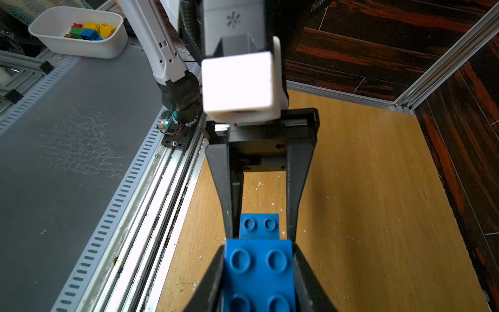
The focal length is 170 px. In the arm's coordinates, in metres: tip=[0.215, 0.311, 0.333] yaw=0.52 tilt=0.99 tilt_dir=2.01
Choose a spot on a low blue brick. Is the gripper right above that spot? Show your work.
Low blue brick: pixel (259, 225)
Going straight down, the gripper lands at: (253, 254)
Error right in the picture: about 0.003 m
Error up in the picture: about 0.013 m
Picture right, in the arm's axes = (cos(yaw), sin(yaw)) = (cos(0.52), sin(0.52)) = (0.868, 0.497)
Picture up, in the arm's axes = (-sin(yaw), cos(yaw)) = (-0.497, 0.868)
Move = error right * picture right + error up * picture up = 0.003 * (0.868, 0.497) + 0.013 * (-0.497, 0.868) = (-0.004, 0.013) m
Target = tip + move = (0.215, 0.311) + (-0.004, 0.013) = (0.211, 0.324) m
Distance to move = sqrt((-0.004)^2 + 0.013^2) = 0.014 m
Lined up (within 0.02 m)? 0.014 < 0.02, so yes
